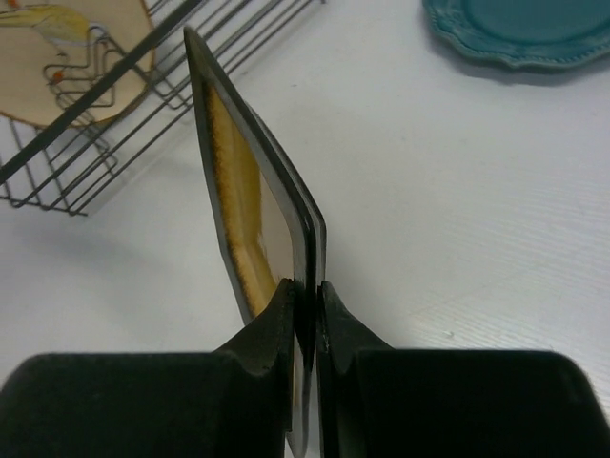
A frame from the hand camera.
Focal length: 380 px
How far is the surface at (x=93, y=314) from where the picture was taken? ~0.360 metres
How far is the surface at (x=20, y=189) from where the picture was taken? ~0.475 metres
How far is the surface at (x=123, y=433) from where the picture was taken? ~0.030 metres
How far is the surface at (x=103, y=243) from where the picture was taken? ~0.390 metres
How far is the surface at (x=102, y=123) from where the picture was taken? ~0.445 metres
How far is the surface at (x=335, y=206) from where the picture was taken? ~0.314 metres
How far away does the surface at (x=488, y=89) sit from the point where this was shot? ~0.305 metres
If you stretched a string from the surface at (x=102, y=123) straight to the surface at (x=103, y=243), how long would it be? ~0.156 metres
